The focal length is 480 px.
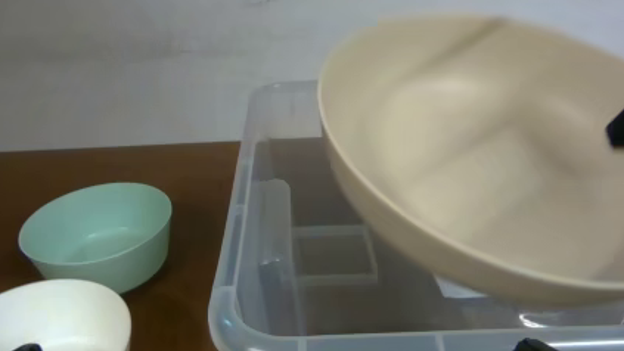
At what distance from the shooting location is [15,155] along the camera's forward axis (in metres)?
0.61

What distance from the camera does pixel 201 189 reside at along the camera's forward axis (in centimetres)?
51.3

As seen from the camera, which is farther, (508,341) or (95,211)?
(95,211)

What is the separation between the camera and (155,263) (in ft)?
1.22

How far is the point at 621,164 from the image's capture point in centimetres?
28.3

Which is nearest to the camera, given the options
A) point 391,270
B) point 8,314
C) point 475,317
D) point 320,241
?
point 8,314

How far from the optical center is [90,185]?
20.93 inches

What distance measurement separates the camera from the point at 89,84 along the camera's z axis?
1.944 ft

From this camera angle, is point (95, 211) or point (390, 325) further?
point (95, 211)

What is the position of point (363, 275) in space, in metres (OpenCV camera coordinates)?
(0.040, 0.078, 0.375)

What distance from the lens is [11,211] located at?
0.48 metres

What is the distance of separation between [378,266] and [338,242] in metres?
0.04

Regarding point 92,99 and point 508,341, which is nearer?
point 508,341

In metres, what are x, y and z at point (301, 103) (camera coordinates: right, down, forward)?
(-0.008, -0.053, 0.359)

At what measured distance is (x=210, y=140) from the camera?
0.63 m

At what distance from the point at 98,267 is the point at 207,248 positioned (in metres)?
0.11

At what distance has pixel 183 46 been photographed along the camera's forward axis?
57.8 cm

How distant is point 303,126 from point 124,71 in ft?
1.08

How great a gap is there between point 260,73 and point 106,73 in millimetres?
191

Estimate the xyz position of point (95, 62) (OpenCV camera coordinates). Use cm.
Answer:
(-26.8, -13.9, 58.1)

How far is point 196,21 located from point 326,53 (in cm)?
15.9

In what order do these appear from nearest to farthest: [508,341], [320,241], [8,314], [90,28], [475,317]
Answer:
1. [508,341]
2. [8,314]
3. [475,317]
4. [320,241]
5. [90,28]

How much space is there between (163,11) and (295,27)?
0.513 feet
